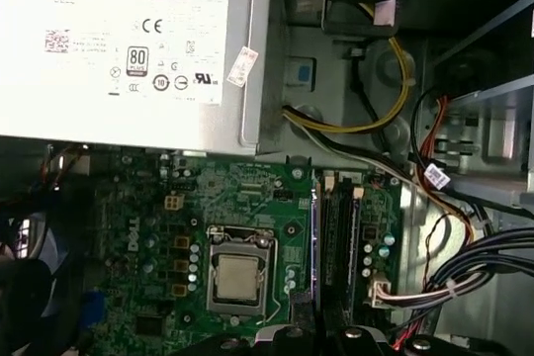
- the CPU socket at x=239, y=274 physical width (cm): 4.6
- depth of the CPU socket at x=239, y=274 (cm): 29.3
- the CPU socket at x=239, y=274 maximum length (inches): 2.6
